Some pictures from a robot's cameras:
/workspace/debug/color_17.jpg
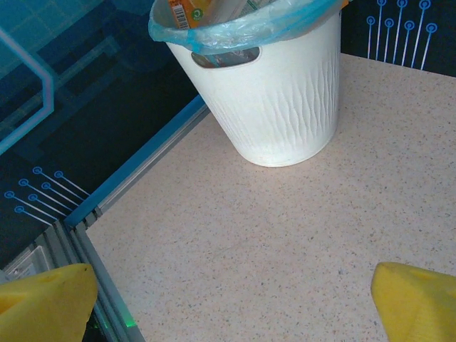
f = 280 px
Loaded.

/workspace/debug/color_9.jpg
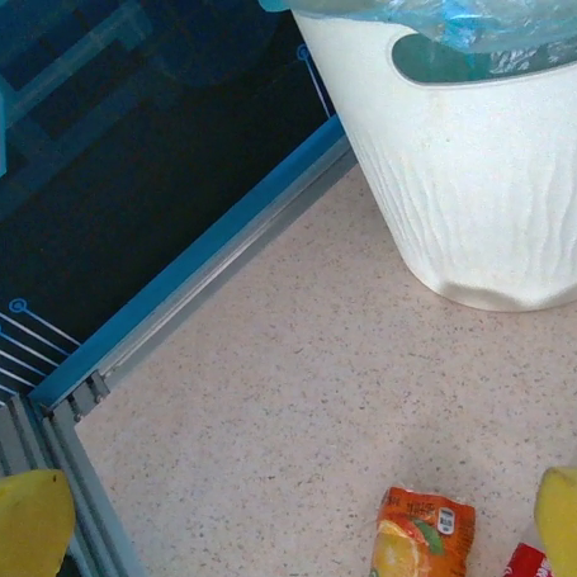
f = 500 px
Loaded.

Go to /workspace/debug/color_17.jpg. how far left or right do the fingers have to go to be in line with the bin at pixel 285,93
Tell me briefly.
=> Estimate: 3 inches right.
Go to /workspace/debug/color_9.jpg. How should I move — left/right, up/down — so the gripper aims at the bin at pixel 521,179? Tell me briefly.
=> Adjust 5 inches right and 1 inch up.
